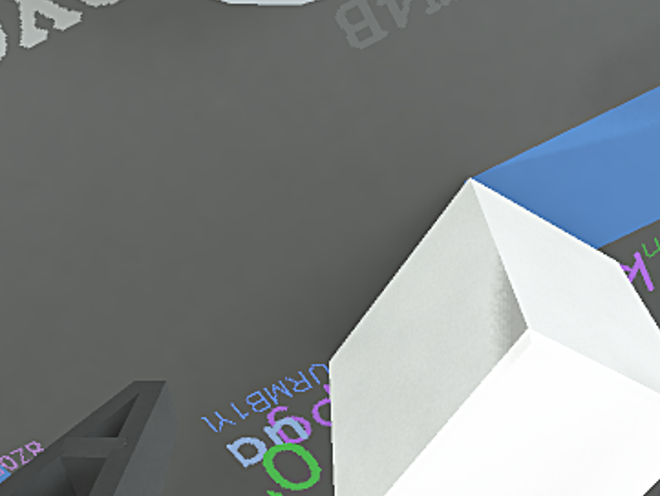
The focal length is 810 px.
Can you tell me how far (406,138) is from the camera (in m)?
0.182

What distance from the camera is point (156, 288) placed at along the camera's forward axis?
7.92 inches

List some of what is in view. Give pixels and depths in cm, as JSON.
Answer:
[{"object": "block", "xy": [501, 405], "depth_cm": 14.6}]

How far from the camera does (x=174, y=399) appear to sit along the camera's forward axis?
0.723 feet

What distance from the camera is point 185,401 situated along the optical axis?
221mm

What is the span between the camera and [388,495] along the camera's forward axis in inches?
6.23

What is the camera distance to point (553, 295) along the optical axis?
157 mm

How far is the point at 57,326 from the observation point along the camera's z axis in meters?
0.206

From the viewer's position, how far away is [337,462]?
184mm
